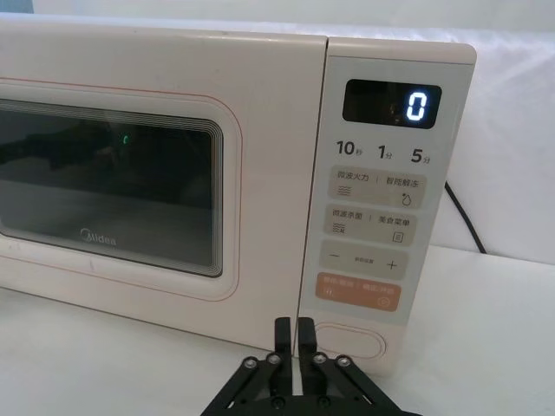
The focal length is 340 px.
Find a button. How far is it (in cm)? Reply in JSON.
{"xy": [384, 263], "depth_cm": 23.5}
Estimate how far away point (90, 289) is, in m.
0.32
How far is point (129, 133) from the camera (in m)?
0.25
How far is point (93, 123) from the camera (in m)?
0.25
